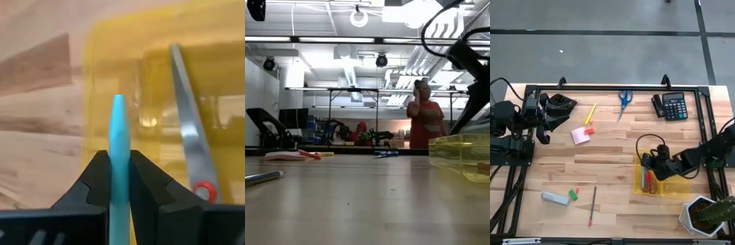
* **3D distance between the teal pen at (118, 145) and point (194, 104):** 52 mm
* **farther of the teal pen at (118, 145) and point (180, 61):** Point (180, 61)
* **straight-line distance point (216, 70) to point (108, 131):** 83 mm
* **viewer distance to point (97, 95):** 177 mm
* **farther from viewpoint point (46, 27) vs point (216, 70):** Point (46, 27)
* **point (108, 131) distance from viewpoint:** 174 mm
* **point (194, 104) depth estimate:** 126 mm
